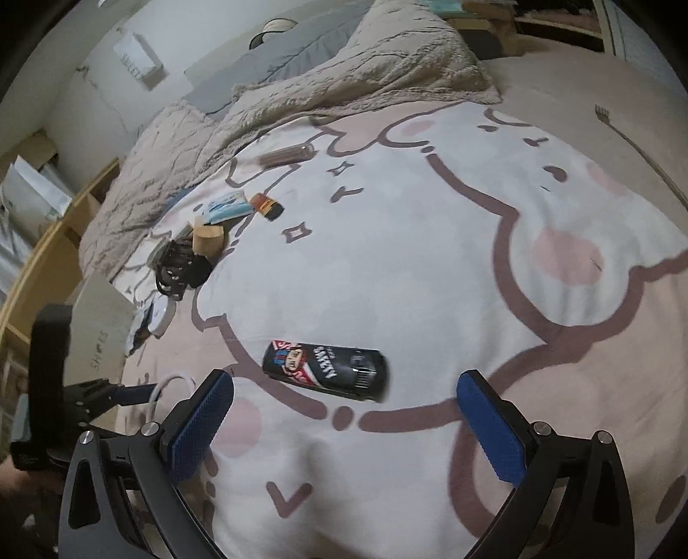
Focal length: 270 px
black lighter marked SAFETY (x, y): (327,370)
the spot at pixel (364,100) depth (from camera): 34.3 cm
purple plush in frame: No
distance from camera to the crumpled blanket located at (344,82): 32.4 cm
